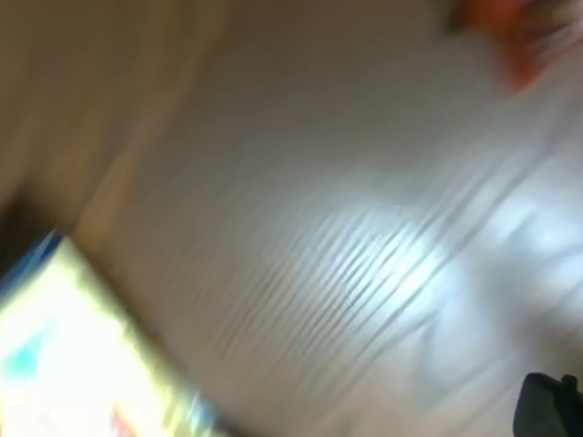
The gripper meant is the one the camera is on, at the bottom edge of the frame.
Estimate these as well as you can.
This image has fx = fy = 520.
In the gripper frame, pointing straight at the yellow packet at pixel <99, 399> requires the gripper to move down.
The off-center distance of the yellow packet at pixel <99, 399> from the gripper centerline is 74 millimetres to the left.
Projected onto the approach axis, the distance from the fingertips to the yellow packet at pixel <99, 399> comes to 140 millimetres.
